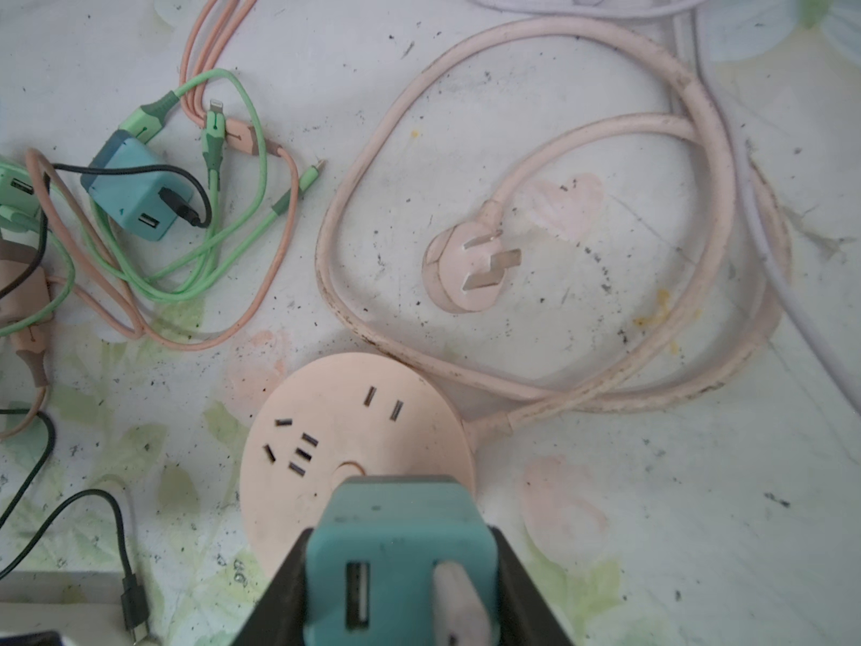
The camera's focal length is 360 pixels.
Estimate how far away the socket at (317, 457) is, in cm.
15.5
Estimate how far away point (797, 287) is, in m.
0.148
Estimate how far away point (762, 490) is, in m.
0.141
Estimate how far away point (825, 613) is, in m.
0.131
